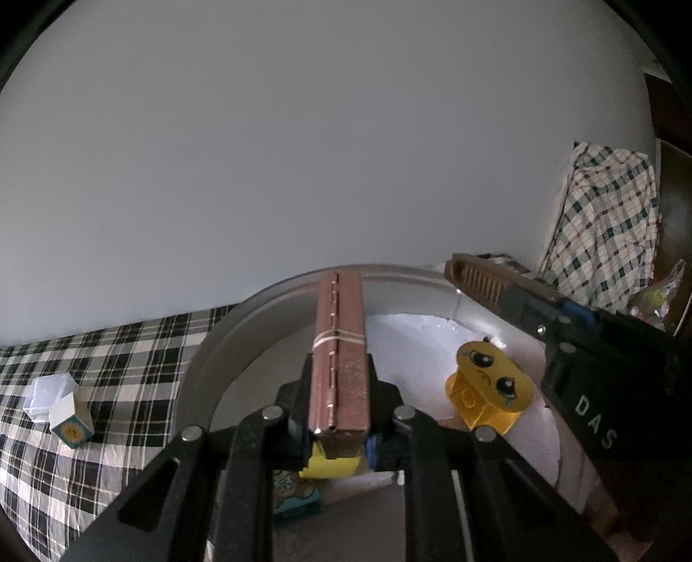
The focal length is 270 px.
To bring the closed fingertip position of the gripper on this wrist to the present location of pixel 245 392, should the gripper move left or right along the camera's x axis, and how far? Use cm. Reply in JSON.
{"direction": "left", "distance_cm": 7.1}

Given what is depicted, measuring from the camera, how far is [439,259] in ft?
1.276

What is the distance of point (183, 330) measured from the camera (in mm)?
264

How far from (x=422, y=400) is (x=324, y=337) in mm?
131

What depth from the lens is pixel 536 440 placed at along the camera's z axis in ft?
0.437

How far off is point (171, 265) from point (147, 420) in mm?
174

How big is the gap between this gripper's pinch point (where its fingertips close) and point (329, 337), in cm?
4.0

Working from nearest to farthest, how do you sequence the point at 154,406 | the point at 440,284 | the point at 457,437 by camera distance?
the point at 457,437 < the point at 154,406 < the point at 440,284

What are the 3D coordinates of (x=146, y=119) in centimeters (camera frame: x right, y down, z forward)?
(-19.3, -17.7, 17.0)

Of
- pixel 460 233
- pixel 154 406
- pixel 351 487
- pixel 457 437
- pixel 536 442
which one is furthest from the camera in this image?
pixel 460 233

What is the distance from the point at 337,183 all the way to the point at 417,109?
14.1cm

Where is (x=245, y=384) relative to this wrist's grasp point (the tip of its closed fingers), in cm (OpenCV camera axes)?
(-7.3, 3.6, 6.3)

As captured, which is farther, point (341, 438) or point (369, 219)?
point (369, 219)

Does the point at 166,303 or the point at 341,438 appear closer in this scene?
the point at 341,438

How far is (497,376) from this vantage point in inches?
5.13

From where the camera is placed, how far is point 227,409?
0.166 m

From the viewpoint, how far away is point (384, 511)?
10.9cm

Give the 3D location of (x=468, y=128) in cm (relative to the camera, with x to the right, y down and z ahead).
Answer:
(18.2, -23.1, 28.3)

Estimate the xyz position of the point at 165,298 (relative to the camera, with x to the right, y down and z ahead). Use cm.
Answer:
(-21.2, 0.5, 27.7)

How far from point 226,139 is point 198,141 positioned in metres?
0.030

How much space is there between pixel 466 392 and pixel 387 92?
305 millimetres

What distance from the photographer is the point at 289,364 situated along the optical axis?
21.8 centimetres

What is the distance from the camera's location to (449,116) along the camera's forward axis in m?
0.267

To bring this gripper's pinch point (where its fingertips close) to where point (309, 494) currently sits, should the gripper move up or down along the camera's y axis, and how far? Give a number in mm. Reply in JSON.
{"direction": "down", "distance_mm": 60}

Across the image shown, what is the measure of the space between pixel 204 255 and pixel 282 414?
248 mm

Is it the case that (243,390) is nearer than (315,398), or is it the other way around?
(315,398)

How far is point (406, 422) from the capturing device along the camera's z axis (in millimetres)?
75
